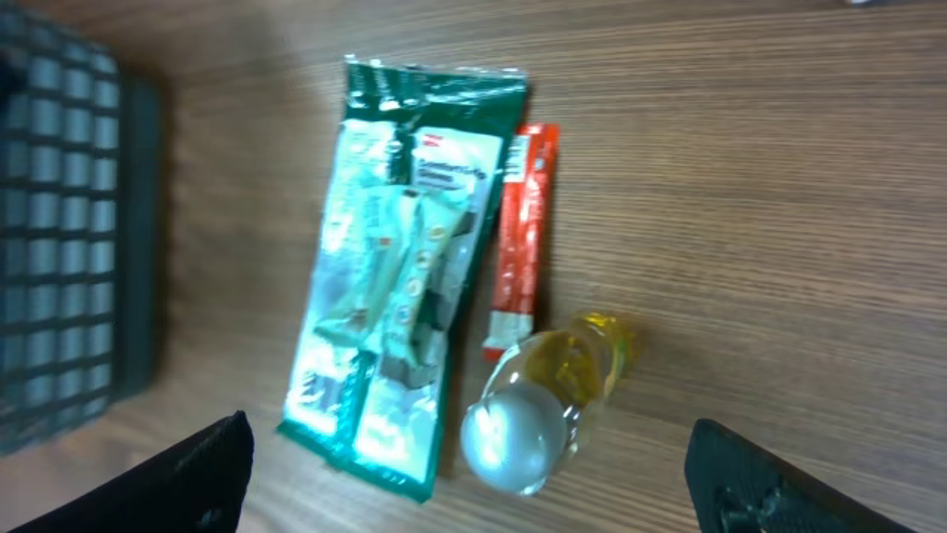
**Question:** pointing line of jaws within 20 mm of the red packet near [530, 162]
(yes/no)
**Answer:** no

**Question:** pointing line of jaws within 22 mm of the bottle
(yes/no)
**Answer:** no

**Question:** pointing line of jaws within 47 mm of the green package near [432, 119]
(yes/no)
**Answer:** yes

**Question:** What forward advance puts the fingertips level with the green package (mm)?
**Answer:** 269

**Question:** Along the gripper's forward direction, how far do the fingertips have left to the bottle (mm)?
**Answer:** 45

**Question:** Would the hand remain short of the red packet following a 180 mm forward move along its axis? (yes/no)
**Answer:** yes

